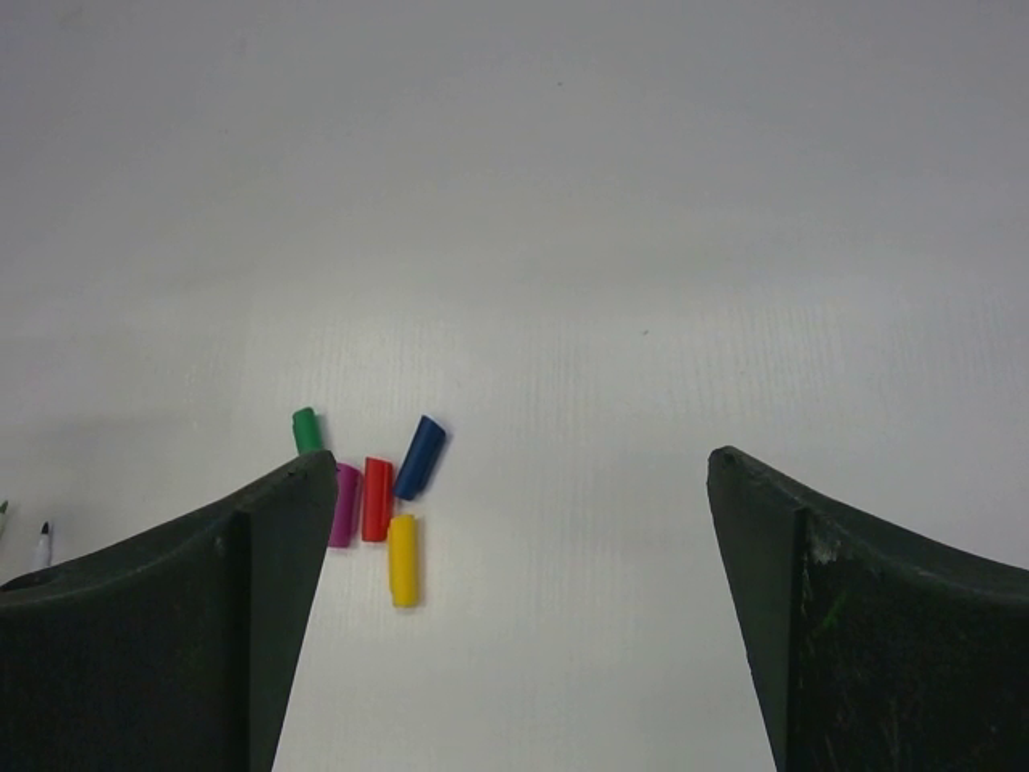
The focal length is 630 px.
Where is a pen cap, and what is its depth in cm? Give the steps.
Pixel: (378, 499)
Opposite edges: (378, 459), (378, 542)
Size in pixels = 542 - 459 = 83 px
Real size: about 4.0 cm
Depth = focal length * real size / size in pixels = 630 * 4.0 / 83 = 30.4 cm
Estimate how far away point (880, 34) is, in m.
0.326
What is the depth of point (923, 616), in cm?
6.9
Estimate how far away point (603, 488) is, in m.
0.291
